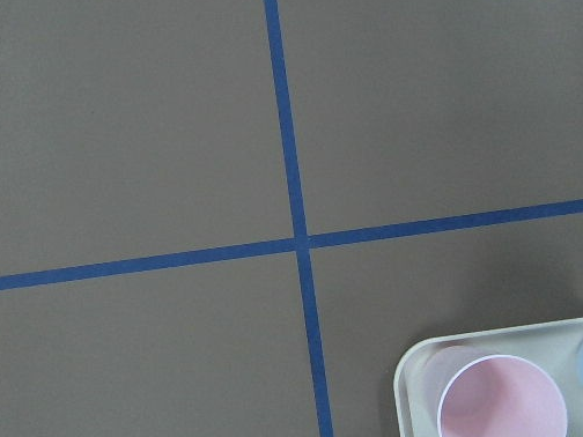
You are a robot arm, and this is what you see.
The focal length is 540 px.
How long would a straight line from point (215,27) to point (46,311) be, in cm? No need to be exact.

25 centimeters

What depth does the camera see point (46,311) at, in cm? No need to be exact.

39 centimeters

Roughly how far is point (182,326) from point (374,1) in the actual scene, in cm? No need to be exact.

29 centimeters

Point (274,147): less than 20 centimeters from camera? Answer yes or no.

no

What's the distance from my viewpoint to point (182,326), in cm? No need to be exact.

40 centimeters

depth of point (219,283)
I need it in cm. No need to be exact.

40 centimeters

